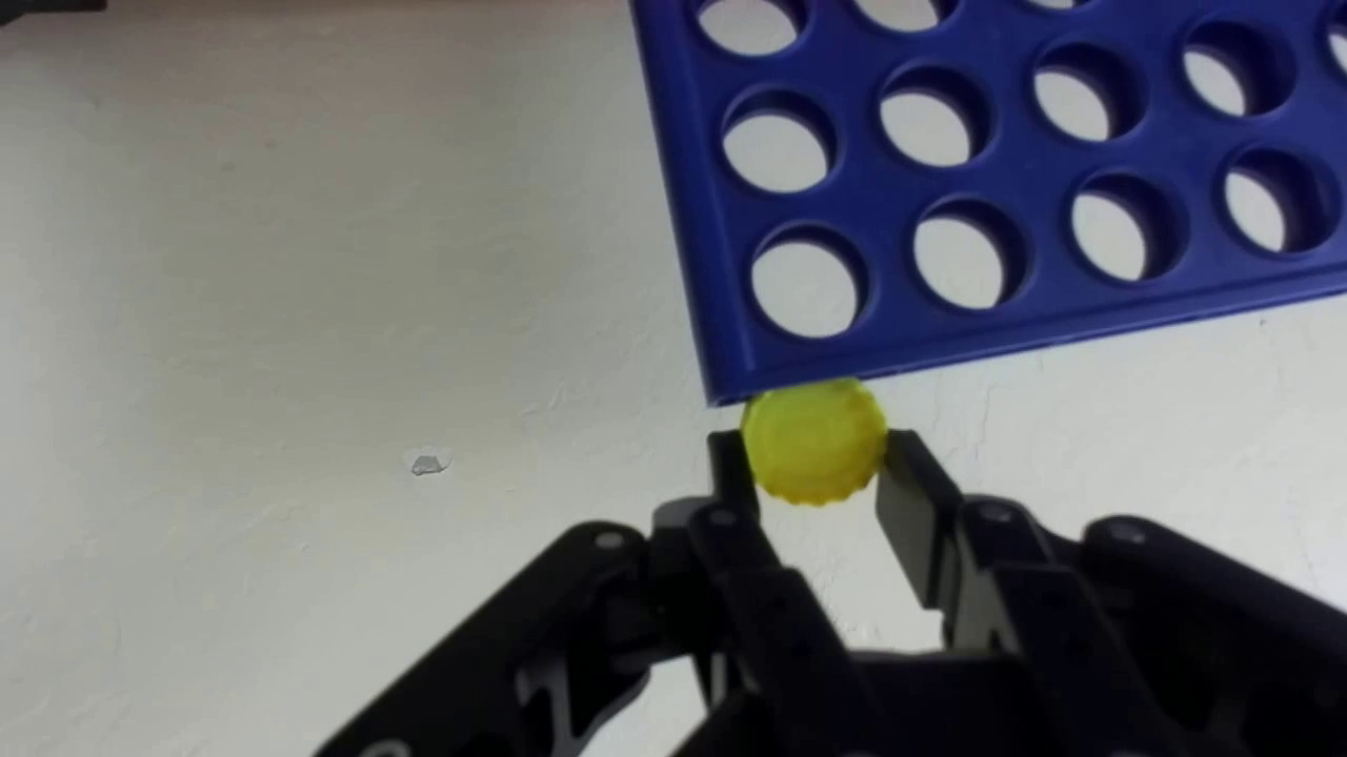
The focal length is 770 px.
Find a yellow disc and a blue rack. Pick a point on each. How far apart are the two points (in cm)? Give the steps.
Yellow disc: at (816, 427), depth ≈ 15.5 cm
Blue rack: at (821, 82), depth ≈ 15.7 cm
Offset across the image ≈ 7.0 cm
Depth offset = 15.7 − 15.5 = 0.2 cm
Total distance = √(offset across the image² + depth offset²) = √(7.0² + 0.2²) = 7.0 cm
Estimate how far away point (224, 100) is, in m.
0.355
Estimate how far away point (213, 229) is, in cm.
34.5
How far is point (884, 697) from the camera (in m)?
0.086
